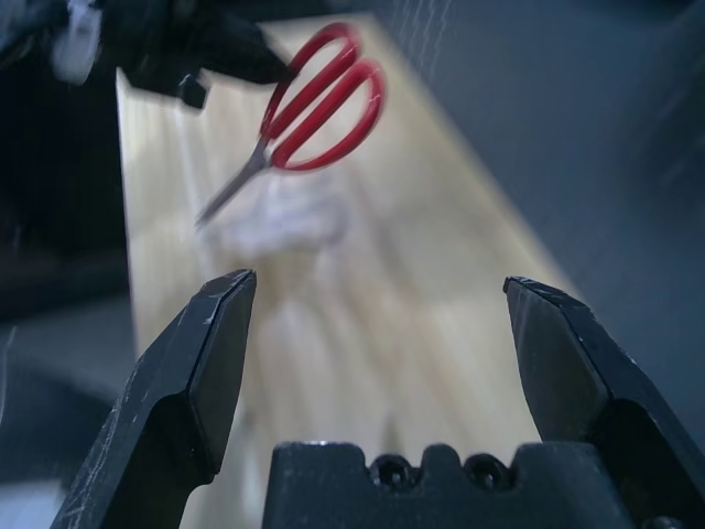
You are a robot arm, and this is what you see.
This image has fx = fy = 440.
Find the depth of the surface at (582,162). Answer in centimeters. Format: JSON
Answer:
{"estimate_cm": 27.0}
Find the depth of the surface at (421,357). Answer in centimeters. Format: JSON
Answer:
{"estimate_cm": 26.6}
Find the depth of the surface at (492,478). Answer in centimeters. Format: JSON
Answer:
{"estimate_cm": 6.2}
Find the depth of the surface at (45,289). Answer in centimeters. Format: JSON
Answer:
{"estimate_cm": 85.3}
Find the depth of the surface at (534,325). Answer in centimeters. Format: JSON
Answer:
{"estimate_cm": 10.8}
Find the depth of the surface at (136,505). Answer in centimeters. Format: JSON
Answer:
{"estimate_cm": 6.5}
